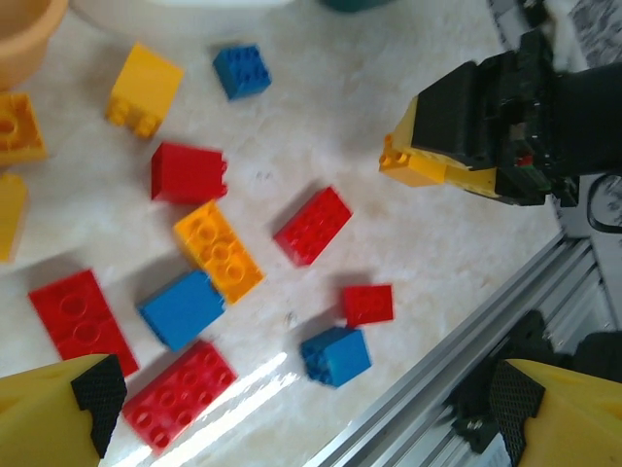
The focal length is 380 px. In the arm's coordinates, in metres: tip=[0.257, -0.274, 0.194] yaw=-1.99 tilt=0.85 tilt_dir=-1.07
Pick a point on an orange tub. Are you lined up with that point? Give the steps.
Orange tub: at (22, 48)
Where the gripper would land, going straight down: (154, 335)
Error right in the picture: about -0.075 m
Error up in the picture: about 0.127 m
Picture right, in the arm's axes = (cos(yaw), sin(yaw)) = (cos(-1.99), sin(-1.99)) = (-0.407, -0.913)
Picture up, in the arm's axes = (-sin(yaw), cos(yaw)) = (0.913, -0.407)
Move = error right * picture right + error up * picture up = -0.075 * (-0.407, -0.913) + 0.127 * (0.913, -0.407) = (0.146, 0.017) m
New position = tip + move = (0.257, -0.274) + (0.146, 0.017) = (0.403, -0.257) m
Length of the move = sqrt(0.146^2 + 0.017^2) = 0.147 m
Lined up (within 0.02 m)? 0.147 >= 0.02, so no
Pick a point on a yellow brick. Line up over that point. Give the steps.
Yellow brick: at (206, 233)
Where the gripper would land, going straight down: (154, 335)
Error right in the picture: about 0.029 m
Error up in the picture: about 0.063 m
Picture right, in the arm's axes = (cos(yaw), sin(yaw)) = (cos(-1.99), sin(-1.99)) = (-0.407, -0.913)
Picture up, in the arm's axes = (-sin(yaw), cos(yaw)) = (0.913, -0.407)
Move = error right * picture right + error up * picture up = 0.029 * (-0.407, -0.913) + 0.063 * (0.913, -0.407) = (0.046, -0.052) m
New position = tip + move = (0.257, -0.274) + (0.046, -0.052) = (0.303, -0.326) m
Length of the move = sqrt(0.046^2 + (-0.052)^2) = 0.069 m
Lined up before the move (within 0.02 m)? 0.069 >= 0.02, so no
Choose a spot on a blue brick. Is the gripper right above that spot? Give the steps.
Blue brick: at (189, 305)
Where the gripper would land, going straight down: (154, 335)
Error right in the picture: about 0.016 m
Error up in the picture: about 0.017 m
Picture right, in the arm's axes = (cos(yaw), sin(yaw)) = (cos(-1.99), sin(-1.99)) = (-0.407, -0.913)
Picture up, in the arm's axes = (-sin(yaw), cos(yaw)) = (0.913, -0.407)
Move = error right * picture right + error up * picture up = 0.016 * (-0.407, -0.913) + 0.017 * (0.913, -0.407) = (0.009, -0.022) m
New position = tip + move = (0.257, -0.274) + (0.009, -0.022) = (0.266, -0.296) m
Length of the move = sqrt(0.009^2 + (-0.022)^2) = 0.024 m
Lined up (within 0.02 m)? 0.024 >= 0.02, so no
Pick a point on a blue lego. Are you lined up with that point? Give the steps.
Blue lego: at (335, 355)
Where the gripper would land, going straight down: (154, 335)
Error right in the picture: about 0.125 m
Error up in the picture: about -0.018 m
Picture right, in the arm's axes = (cos(yaw), sin(yaw)) = (cos(-1.99), sin(-1.99)) = (-0.407, -0.913)
Picture up, in the arm's axes = (-sin(yaw), cos(yaw)) = (0.913, -0.407)
Move = error right * picture right + error up * picture up = 0.125 * (-0.407, -0.913) + (-0.018) * (0.913, -0.407) = (-0.067, -0.107) m
New position = tip + move = (0.257, -0.274) + (-0.067, -0.107) = (0.190, -0.381) m
Length of the move = sqrt((-0.067)^2 + (-0.107)^2) = 0.126 m
Lined up (within 0.02 m)? 0.126 >= 0.02, so no
